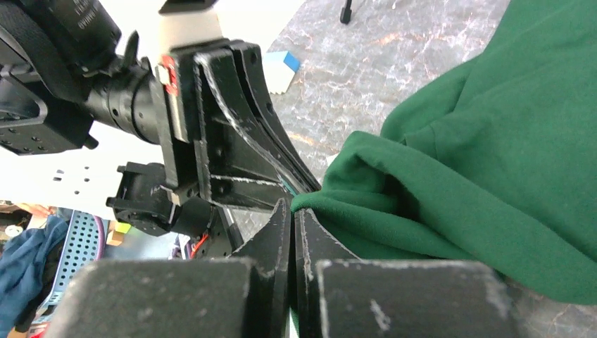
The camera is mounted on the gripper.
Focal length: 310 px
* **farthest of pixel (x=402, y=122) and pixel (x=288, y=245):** Pixel (x=402, y=122).
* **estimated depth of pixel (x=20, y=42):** 16.6 cm.
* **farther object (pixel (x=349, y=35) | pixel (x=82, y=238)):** Pixel (x=82, y=238).
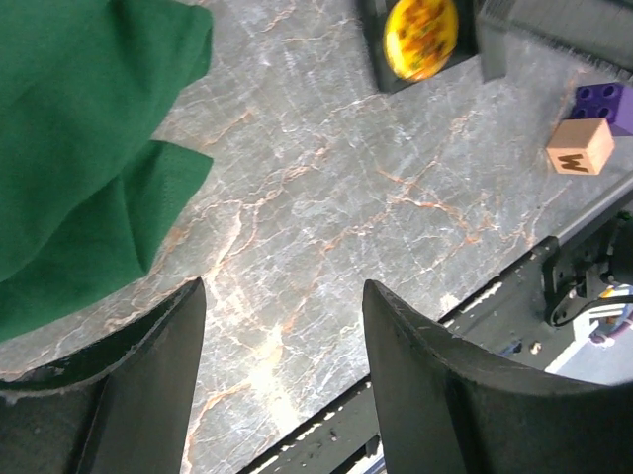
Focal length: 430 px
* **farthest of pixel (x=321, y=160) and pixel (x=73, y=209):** Pixel (x=321, y=160).
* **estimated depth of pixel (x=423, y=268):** 28.2 cm.
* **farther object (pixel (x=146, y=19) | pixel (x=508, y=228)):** Pixel (x=508, y=228).
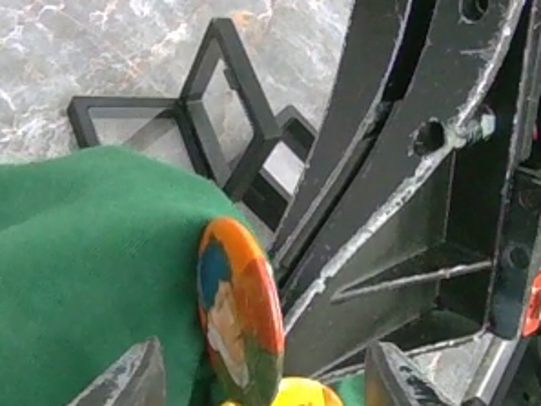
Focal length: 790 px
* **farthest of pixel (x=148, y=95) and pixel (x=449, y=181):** Pixel (x=148, y=95).
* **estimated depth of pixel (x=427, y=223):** 21.5 cm.
